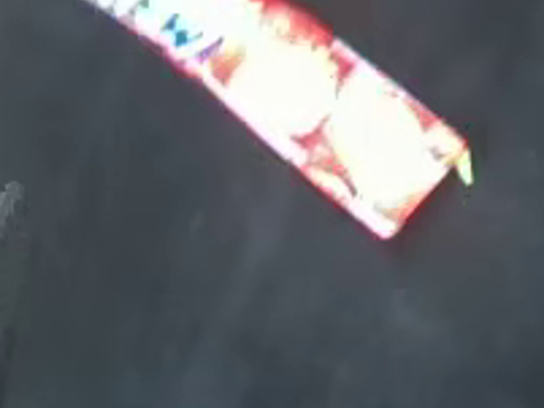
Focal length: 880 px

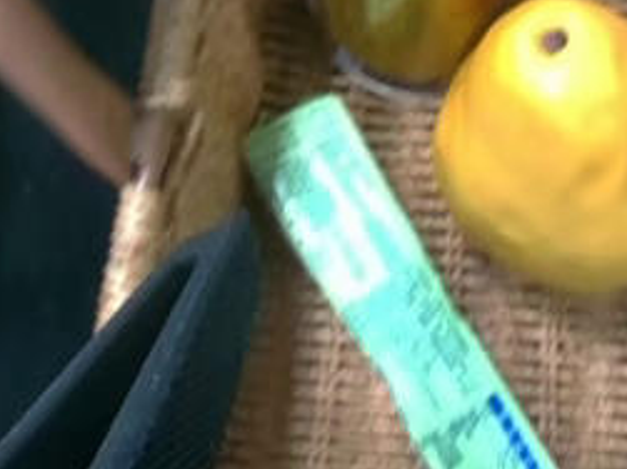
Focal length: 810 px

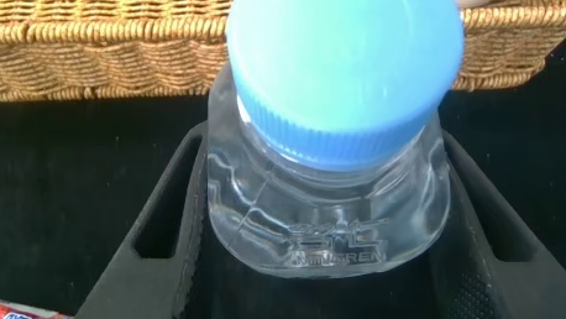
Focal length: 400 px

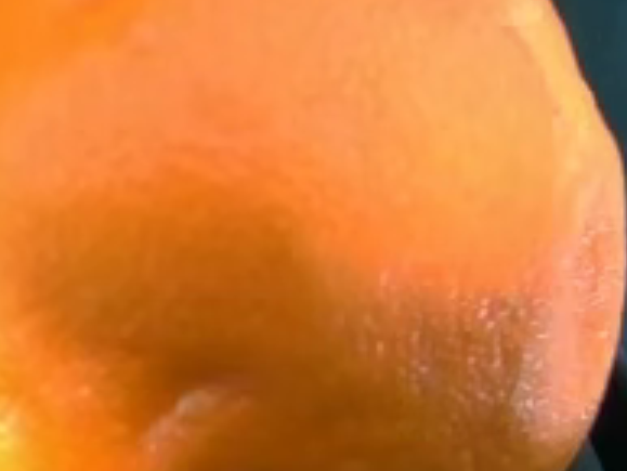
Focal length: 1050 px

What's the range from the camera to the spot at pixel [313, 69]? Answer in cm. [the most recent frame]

Depth: 6.1 cm.

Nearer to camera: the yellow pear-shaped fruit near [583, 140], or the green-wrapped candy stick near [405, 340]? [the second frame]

Closer: the yellow pear-shaped fruit

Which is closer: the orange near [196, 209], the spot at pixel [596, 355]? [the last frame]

The orange near [196, 209] is nearer.

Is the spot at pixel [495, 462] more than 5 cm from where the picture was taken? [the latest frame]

Yep

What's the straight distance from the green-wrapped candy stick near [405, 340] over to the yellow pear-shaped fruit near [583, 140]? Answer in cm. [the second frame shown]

6.7 cm or so.

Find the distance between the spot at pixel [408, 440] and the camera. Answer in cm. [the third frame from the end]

Around 21.5 cm.

